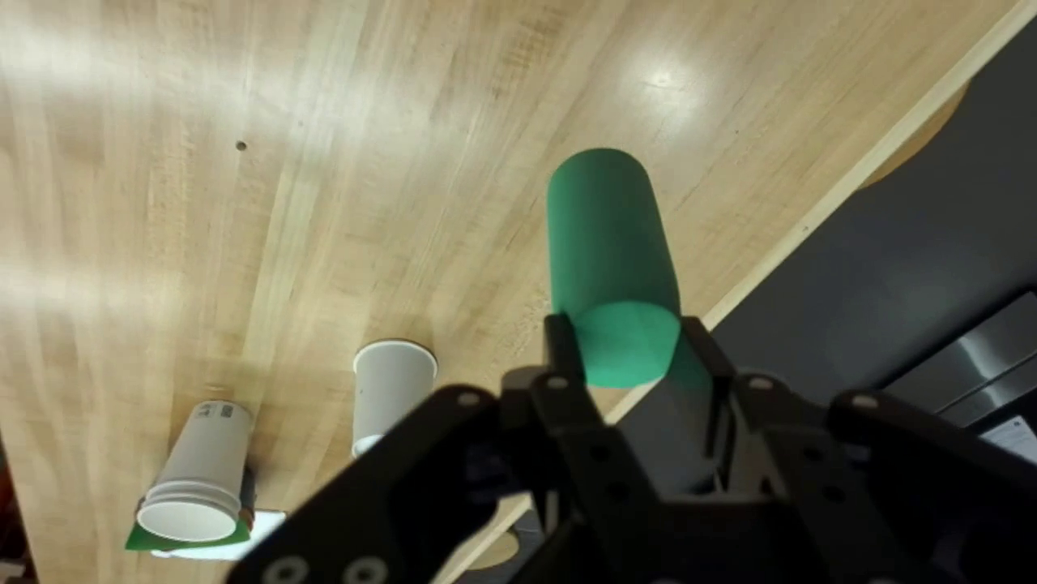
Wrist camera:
If the camera faces along -z, as in OpenGL, which would have the smaller z coordinate, the green cyl seen at column 613, row 278 or the white cup seen at column 189, row 509?
the white cup
Were the white cup seen at column 189, row 509 swapped with the green cyl seen at column 613, row 278, would the white cup seen at column 189, row 509 move toward the left side of the frame?
no
If a crop box centered on the white cup seen at column 189, row 509 were slid until it was centered on the green cyl seen at column 613, row 278, would it slide right or left?
right
If something moved straight from the lens to each object at the same pace, which trip, to the green cyl seen at column 613, row 278 or the white cup seen at column 189, row 509, would be slower?
the white cup
